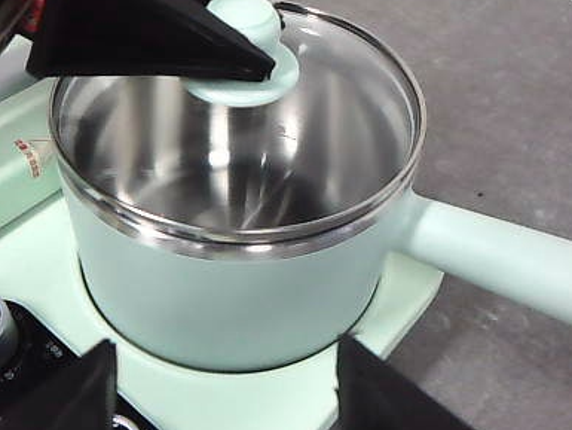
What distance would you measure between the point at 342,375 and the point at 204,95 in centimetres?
16.5

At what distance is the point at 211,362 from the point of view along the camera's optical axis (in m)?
0.288

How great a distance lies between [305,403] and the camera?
288 mm

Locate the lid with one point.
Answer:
(332, 125)

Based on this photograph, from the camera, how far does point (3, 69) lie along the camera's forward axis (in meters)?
0.314

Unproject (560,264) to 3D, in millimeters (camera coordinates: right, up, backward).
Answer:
(105, -19, -270)

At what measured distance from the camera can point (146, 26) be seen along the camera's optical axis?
0.231 metres

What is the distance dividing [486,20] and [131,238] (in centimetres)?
47.6

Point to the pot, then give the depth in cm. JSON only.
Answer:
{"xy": [228, 292], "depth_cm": 25.0}

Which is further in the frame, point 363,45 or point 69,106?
point 363,45

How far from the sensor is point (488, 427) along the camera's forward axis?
350 mm

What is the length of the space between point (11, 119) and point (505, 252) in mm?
246

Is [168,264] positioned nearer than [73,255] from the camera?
Yes

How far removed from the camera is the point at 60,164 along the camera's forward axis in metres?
0.257

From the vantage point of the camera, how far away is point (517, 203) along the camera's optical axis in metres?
0.459

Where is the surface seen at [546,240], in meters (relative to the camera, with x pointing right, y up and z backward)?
(0.102, -0.010, -0.277)

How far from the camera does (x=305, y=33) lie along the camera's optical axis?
1.020 ft

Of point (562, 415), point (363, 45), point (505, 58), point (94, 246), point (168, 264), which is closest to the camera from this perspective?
point (168, 264)

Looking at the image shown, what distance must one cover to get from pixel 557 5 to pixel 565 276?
1.475 ft
